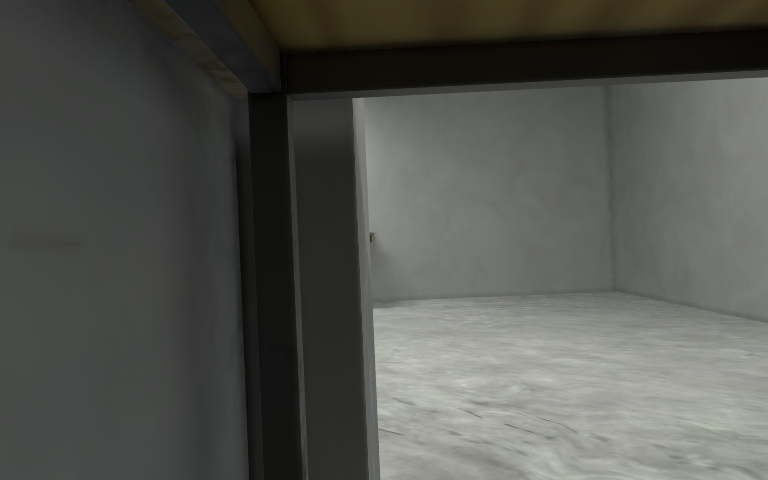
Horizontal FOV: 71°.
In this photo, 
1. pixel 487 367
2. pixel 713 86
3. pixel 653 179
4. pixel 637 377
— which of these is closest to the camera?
pixel 637 377

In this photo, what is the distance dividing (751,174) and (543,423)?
2.821 meters

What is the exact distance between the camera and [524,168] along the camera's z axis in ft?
19.415

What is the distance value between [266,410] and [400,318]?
4187 mm

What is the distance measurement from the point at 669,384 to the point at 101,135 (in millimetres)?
2393

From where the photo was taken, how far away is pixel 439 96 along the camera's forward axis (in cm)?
594.6

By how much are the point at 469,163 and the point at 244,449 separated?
568.4 centimetres

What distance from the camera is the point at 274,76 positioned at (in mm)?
321

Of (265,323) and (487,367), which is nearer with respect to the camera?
(265,323)

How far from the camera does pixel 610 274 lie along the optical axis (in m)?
5.885

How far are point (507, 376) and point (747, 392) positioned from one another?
89.8 centimetres

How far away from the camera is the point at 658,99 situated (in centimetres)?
476.8

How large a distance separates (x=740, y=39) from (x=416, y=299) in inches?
222.28

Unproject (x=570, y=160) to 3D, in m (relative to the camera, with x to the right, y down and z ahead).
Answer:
(2.038, -0.869, 5.908)

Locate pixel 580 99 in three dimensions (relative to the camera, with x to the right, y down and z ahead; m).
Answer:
(2.149, -1.536, 5.912)

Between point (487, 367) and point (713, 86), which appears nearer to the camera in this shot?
point (487, 367)

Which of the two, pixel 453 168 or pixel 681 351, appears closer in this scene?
pixel 681 351

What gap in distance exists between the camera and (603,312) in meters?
4.306

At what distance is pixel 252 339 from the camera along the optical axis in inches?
17.62

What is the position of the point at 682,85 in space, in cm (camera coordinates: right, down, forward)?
(241.2, -124.8, 436.9)

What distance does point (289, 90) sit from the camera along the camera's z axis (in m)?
0.343

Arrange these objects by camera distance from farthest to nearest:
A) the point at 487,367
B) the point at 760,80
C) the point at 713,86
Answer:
the point at 713,86, the point at 760,80, the point at 487,367

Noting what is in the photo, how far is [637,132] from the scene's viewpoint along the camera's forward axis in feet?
17.068
